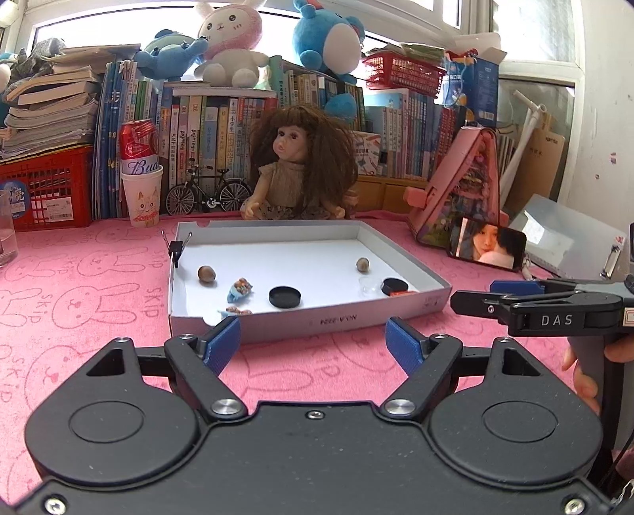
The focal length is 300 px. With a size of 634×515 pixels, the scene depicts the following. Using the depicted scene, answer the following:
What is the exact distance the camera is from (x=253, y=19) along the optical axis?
0.49m

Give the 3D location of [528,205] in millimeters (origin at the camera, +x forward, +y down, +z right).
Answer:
(646, -120, 580)

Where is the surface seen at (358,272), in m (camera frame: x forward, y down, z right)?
(0.395, 0.031, 0.057)

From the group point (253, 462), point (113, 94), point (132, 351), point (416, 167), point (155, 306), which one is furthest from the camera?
point (416, 167)

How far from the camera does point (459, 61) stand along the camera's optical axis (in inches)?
26.06

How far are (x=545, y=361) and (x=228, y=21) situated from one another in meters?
0.80

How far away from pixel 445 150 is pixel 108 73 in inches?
32.37

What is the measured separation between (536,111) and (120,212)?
108.5 cm

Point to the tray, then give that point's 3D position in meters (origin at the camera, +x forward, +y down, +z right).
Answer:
(308, 316), at (0.249, 0.057, -0.006)

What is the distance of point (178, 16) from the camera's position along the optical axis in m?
0.50

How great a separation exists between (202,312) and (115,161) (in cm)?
36.8

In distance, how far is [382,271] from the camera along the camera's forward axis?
0.41m

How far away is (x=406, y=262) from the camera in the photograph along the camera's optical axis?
15.61 inches

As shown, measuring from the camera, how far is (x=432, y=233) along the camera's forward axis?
0.53 m

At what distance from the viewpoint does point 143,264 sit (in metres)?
0.34

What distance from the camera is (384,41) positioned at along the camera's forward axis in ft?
2.28

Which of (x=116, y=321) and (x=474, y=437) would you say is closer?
(x=474, y=437)

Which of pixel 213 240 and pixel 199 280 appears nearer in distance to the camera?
pixel 199 280
